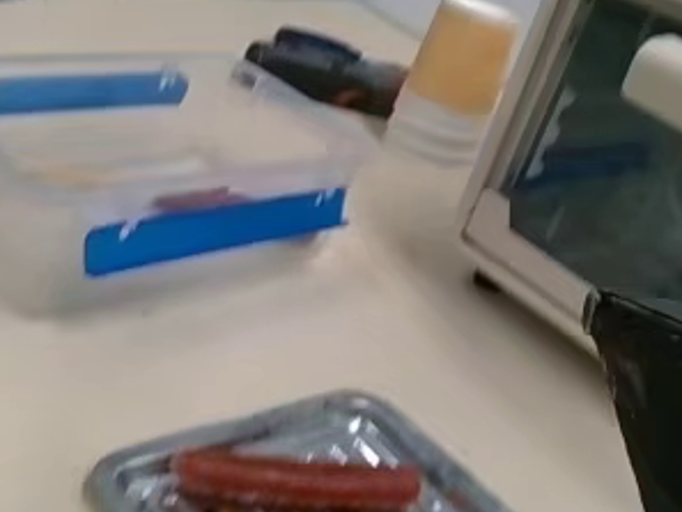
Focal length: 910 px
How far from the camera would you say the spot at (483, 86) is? The camera is 65.7cm from the spot at (483, 86).
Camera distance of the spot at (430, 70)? Around 65.8cm.
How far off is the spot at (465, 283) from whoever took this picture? Roughly 51.7cm.
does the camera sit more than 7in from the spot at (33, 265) Yes.
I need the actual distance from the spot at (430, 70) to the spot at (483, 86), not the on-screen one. Just about 3.9cm.
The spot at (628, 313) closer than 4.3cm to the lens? No.
